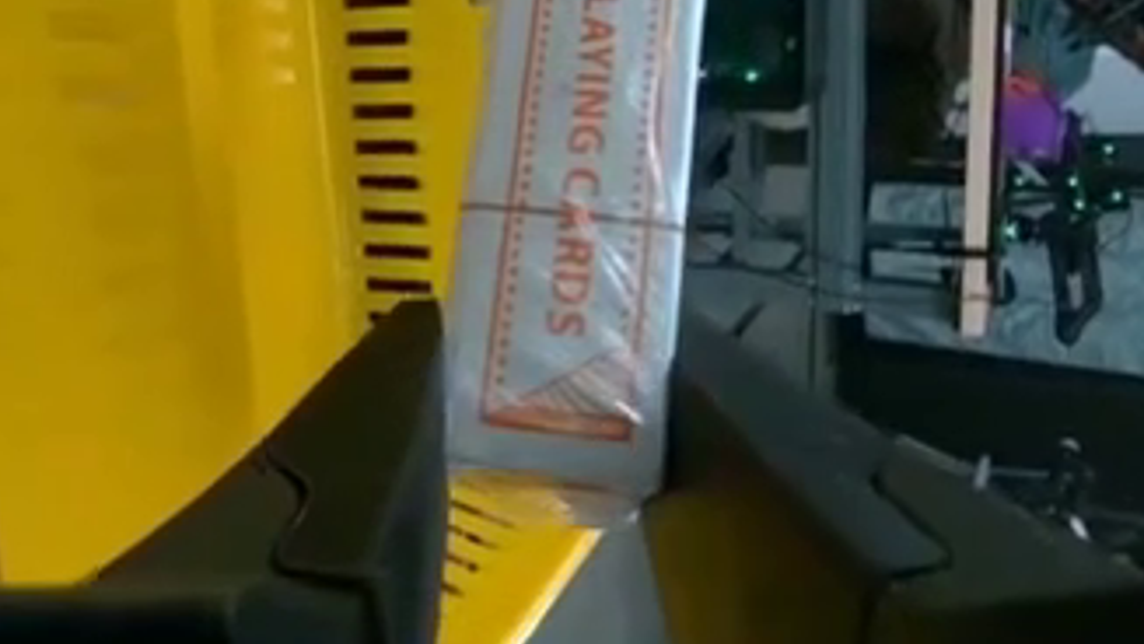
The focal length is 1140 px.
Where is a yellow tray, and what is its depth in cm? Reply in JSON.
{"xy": [173, 43], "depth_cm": 10.5}
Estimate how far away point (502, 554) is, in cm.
19.1
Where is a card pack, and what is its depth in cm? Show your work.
Location: (547, 376)
Edge pixels: (496, 40), (695, 57)
Apparent span = √((695 − 496)² + (57 − 40)²) = 200 px
Actual span ≈ 1.7 cm
Distance = focal length × actual span / apparent span = 1140 × 1.7 / 200 = 9.7 cm
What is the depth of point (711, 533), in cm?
7.6
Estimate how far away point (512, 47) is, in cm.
9.9
